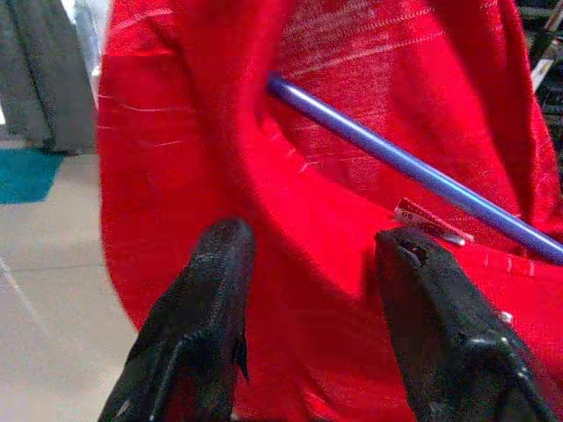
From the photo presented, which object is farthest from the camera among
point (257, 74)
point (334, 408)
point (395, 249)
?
point (334, 408)

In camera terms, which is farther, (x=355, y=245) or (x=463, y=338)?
(x=355, y=245)

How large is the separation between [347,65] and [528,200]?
3.42 inches

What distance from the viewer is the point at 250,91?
0.108 metres

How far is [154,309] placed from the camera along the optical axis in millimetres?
67

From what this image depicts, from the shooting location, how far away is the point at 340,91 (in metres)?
0.132

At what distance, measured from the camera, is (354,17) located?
122 mm

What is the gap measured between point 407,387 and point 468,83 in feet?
0.370

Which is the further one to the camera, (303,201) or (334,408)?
(334,408)

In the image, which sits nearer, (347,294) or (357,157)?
(347,294)

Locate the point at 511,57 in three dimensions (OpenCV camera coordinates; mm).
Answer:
(82, -56, 129)

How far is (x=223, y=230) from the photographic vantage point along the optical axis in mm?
90

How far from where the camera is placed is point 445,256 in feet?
0.254

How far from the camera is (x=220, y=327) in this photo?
0.063 m

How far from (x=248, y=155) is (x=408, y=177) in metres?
0.056

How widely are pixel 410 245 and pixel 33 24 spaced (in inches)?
51.52

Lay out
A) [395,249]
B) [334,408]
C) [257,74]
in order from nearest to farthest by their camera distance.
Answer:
[395,249] → [257,74] → [334,408]

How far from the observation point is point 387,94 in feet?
0.439

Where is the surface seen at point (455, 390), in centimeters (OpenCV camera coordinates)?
(2.9, 3.1, 6.1)

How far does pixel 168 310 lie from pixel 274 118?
0.270 ft

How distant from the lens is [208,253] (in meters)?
0.079

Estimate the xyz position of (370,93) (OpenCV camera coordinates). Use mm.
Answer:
(32, -44, 133)

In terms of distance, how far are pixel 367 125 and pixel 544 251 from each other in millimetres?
73
